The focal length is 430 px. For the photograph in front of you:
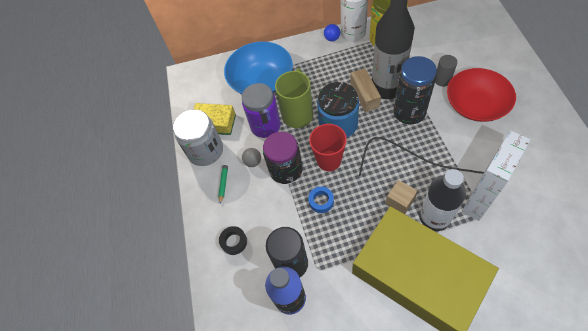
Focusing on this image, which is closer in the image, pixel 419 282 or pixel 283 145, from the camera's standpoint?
pixel 419 282

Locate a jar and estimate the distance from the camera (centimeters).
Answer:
(261, 110), 90.6 centimeters

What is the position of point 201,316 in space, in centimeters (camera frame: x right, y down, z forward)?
(-17.6, 28.6, 82.2)

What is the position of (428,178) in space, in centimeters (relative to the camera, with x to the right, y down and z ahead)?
(28.3, 2.7, 90.9)

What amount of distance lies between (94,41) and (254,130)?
1789mm

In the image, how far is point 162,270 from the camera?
168.3 centimetres

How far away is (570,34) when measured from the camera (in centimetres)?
203.4

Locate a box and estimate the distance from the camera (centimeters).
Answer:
(424, 272), 74.7 centimeters

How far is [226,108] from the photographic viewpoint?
1004 millimetres

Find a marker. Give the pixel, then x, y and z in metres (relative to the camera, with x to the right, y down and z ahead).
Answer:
(222, 182), at (-0.155, 0.038, 0.941)

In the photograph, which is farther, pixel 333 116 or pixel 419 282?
pixel 333 116

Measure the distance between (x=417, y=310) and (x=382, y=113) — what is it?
447mm

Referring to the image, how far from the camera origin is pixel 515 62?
1032 millimetres

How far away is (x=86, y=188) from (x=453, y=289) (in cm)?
166.4

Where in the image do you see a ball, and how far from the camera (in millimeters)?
(251, 157), 933 millimeters

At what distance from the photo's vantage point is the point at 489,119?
94.4cm

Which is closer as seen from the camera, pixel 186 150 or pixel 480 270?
pixel 480 270

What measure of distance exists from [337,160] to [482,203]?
28.7 cm

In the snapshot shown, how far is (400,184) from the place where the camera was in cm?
86.1

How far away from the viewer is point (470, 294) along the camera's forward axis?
0.722 m

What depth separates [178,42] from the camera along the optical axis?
127.0 centimetres
